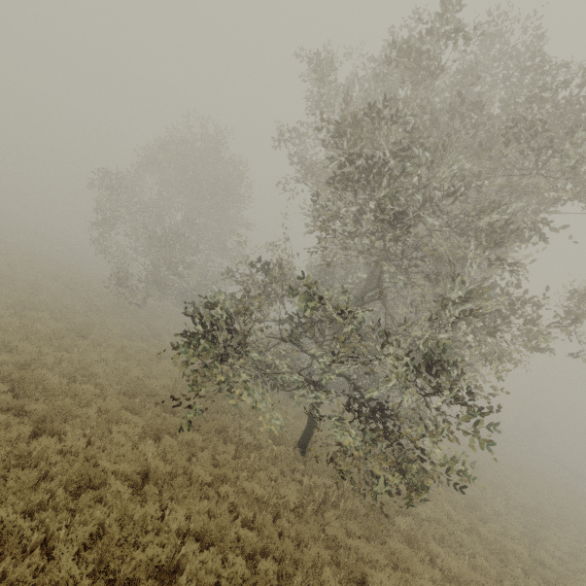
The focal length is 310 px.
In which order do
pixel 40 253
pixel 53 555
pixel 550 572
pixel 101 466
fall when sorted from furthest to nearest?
1. pixel 40 253
2. pixel 550 572
3. pixel 101 466
4. pixel 53 555

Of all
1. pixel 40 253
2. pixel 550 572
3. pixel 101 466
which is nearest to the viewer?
pixel 101 466

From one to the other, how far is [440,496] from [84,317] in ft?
65.0

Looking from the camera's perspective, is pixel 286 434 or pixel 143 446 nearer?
pixel 143 446

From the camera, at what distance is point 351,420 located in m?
8.52

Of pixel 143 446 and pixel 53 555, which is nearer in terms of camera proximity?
pixel 53 555

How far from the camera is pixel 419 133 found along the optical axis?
803 centimetres

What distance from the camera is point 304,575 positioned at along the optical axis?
21.4 feet

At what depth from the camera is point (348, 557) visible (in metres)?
7.71

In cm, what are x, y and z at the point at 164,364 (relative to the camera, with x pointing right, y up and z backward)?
(-605, -338, -1465)

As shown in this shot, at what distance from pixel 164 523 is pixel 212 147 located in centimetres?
2334

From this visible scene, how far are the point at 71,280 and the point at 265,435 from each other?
2312cm

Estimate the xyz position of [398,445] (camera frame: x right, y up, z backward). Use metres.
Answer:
(2.84, -4.08, -8.37)

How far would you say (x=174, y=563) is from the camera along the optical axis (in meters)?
5.62

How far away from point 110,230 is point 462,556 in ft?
91.0

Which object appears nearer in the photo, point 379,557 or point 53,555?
point 53,555

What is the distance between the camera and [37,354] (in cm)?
1069

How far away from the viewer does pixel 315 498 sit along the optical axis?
8.52 meters

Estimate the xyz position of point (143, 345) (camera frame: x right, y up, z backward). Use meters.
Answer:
(-7.91, -2.76, -16.40)

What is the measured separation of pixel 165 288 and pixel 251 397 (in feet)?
66.9

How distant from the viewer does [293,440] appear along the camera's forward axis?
12234mm
